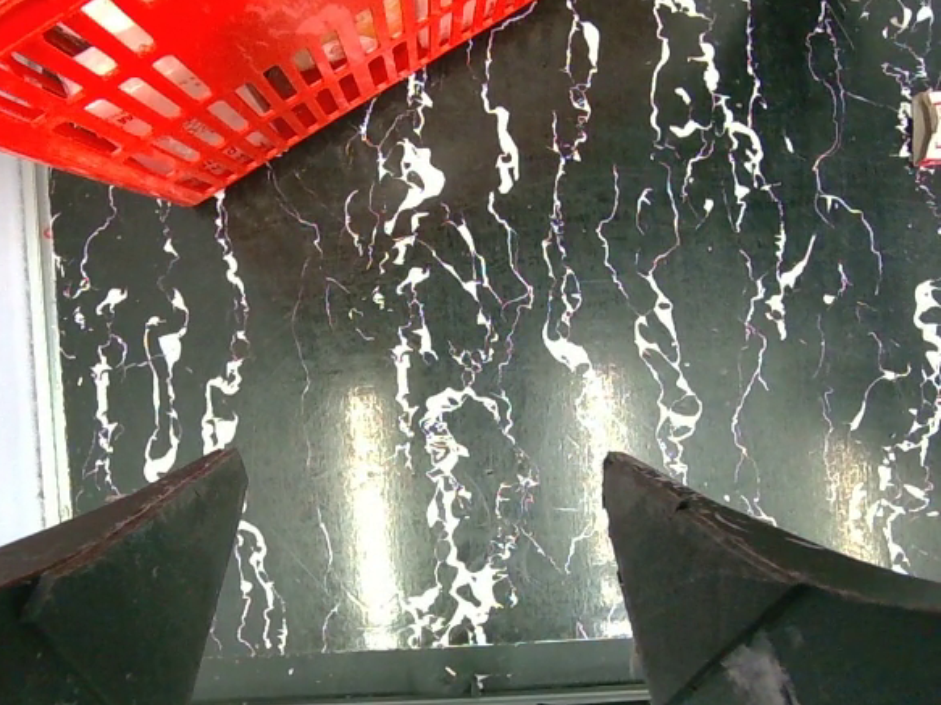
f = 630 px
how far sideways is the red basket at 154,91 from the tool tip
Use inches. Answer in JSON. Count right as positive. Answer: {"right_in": -4.2}
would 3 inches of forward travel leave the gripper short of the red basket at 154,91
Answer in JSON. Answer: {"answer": true}
